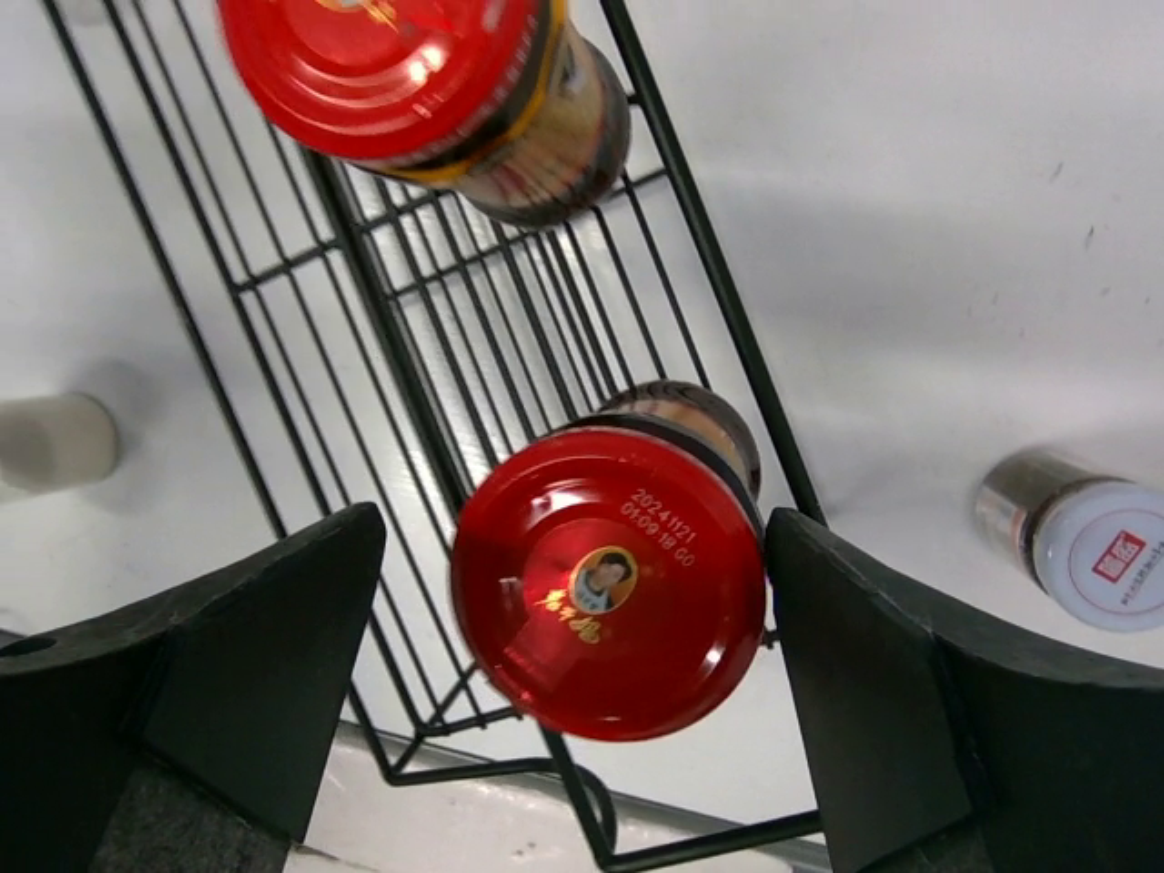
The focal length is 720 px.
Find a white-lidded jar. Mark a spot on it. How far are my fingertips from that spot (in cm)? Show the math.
Where the fingertips would meet: pixel (571, 521), depth: about 14.9 cm
White-lidded jar: pixel (1081, 528), depth: about 29.1 cm
Forward = object depth - fingertip depth = 29.1 - 14.9 = 14.2 cm
Right of the fingertips: about 20.5 cm
Down from the fingertips: about 2.1 cm
Straight-line distance = sqrt(forward^2 + right^2 + down^2) = sqrt(14.2^2 + 20.5^2 + 2.1^2) = 25.0 cm
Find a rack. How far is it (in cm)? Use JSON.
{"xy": [422, 335], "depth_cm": 42.9}
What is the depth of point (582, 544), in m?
0.14
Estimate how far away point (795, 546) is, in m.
0.13
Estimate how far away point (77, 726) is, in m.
0.07
